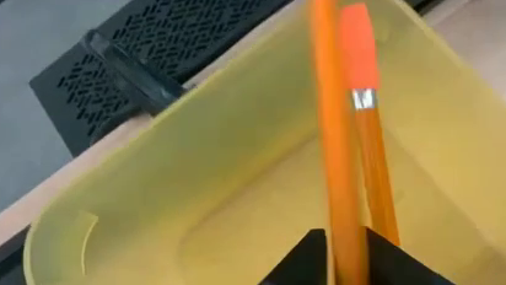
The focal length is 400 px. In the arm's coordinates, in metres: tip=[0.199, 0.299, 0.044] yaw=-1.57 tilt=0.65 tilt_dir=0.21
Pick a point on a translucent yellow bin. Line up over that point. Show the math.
Translucent yellow bin: at (163, 235)
Going straight down, the gripper lands at: (346, 259)
Offset right in the picture ≈ -0.072 m
Offset up in the picture ≈ 0.010 m
Picture right, in the arm's axes = (cos(yaw), sin(yaw)) = (cos(-1.57), sin(-1.57)) = (0.001, -1.000)
Picture up, in the arm's axes = (-sin(yaw), cos(yaw)) = (1.000, 0.001)
Move = offset right × picture right + offset up × picture up = -0.072 × (0.001, -1.000) + 0.010 × (1.000, 0.001) = (0.010, 0.072) m
Target = tip + move = (0.199, 0.299) + (0.010, 0.072) = (0.209, 0.371) m
Length of the move = √(0.010² + 0.072²) = 0.073 m
Lined up to begin with (within 0.02 m)? 0.073 ≥ 0.02, so no
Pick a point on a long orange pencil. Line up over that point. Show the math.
Long orange pencil: at (358, 37)
Going straight down, the gripper lands at: (346, 259)
Offset right in the picture ≈ 0.009 m
Offset up in the picture ≈ 0.051 m
Picture right, in the arm's axes = (cos(yaw), sin(yaw)) = (cos(-1.57), sin(-1.57)) = (0.001, -1.000)
Picture up, in the arm's axes = (-sin(yaw), cos(yaw)) = (1.000, 0.001)
Move = offset right × picture right + offset up × picture up = 0.009 × (0.001, -1.000) + 0.051 × (1.000, 0.001) = (0.051, -0.009) m
Target = tip + move = (0.199, 0.299) + (0.051, -0.009) = (0.250, 0.290) m
Length of the move = √(0.051² + (-0.009)²) = 0.052 m
Lined up to begin with (within 0.02 m)? 0.052 ≥ 0.02, so no
